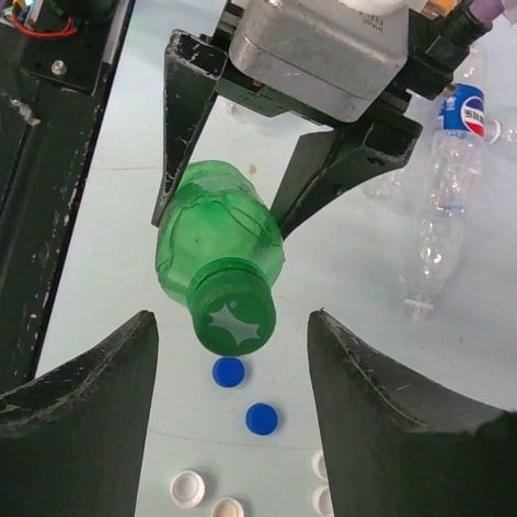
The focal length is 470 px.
Question: Does shifting the blue cap @ (x=262, y=418) leftward increase its distance from the gripper? Return a boolean.
Answer: False

Question: What is the camera-frame offset (left/right, up/down, forward/back) of the white bottle cap @ (x=188, y=486) relative to the green bottle @ (x=220, y=241)? In m, please.
Answer: 0.035 m left; 0.215 m down; 0.233 m forward

Question: Is the green cap @ (x=233, y=312) at a distance of more than 0.022 m from the gripper's fingertips, in a straight line? Return a boolean.
Answer: False

Question: Would a 0.07 m advance of the gripper push its fingertips past the spot where they're even with the blue cap @ (x=262, y=418)? Return a boolean.
Answer: False

Question: In the image, to move the green bottle @ (x=220, y=241) to the blue cap @ (x=262, y=418), is the direction down or up?
Answer: Down

